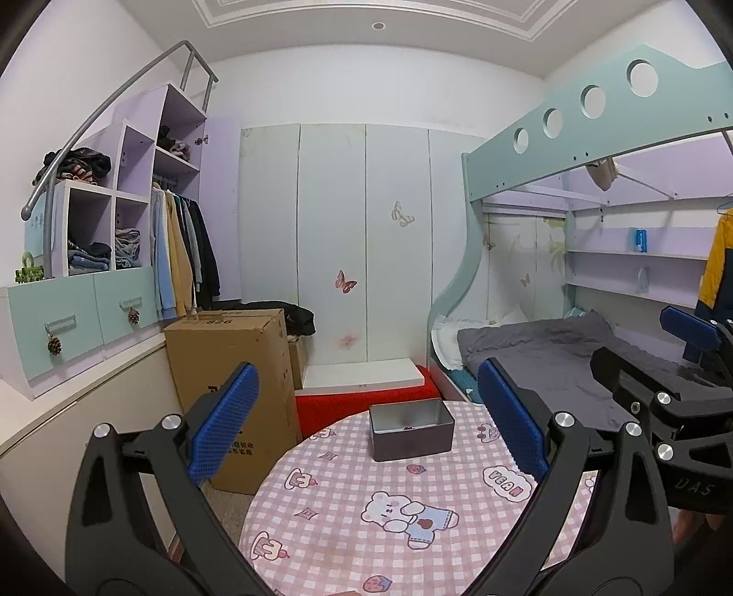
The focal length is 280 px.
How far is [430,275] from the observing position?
5.504 feet

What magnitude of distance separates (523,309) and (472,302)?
42.1 cm

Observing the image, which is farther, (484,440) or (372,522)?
(484,440)

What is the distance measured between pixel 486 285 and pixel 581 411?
43.26 inches

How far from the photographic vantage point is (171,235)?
3.331 feet

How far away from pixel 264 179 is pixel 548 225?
6.306 ft

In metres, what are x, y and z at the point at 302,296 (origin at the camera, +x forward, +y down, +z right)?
(1.608, 0.081, -0.381)

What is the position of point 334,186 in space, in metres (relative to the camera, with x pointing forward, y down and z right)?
(1.564, -0.549, -0.196)

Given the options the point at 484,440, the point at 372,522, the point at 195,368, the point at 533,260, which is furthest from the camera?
the point at 533,260

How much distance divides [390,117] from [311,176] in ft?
2.058

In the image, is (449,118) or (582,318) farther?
(449,118)

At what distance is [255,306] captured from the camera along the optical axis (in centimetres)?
143.3

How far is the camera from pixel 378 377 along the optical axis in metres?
1.455

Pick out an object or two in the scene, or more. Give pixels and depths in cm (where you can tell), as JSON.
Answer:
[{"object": "round counter", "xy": [348, 518], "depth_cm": 28.9}, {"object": "cardboard carton", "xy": [232, 366]}, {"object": "grey metal tin", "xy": [411, 428]}, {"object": "red box", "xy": [367, 403]}]

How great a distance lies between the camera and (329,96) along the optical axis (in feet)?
4.950

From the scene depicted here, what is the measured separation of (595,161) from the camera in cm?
62.5

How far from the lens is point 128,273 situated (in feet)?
2.552

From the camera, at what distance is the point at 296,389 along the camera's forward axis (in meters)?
1.324
